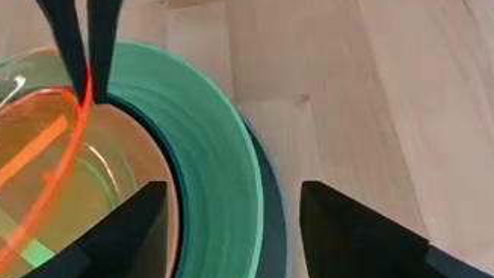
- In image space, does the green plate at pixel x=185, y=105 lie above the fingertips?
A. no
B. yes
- B
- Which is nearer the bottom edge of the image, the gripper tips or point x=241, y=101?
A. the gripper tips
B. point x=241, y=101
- A
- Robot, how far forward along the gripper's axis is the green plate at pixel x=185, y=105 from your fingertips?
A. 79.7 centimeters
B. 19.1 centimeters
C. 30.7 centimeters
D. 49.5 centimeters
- B
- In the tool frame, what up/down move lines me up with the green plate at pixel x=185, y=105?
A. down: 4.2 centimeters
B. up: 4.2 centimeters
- A
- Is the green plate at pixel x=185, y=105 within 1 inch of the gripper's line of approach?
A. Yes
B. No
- B
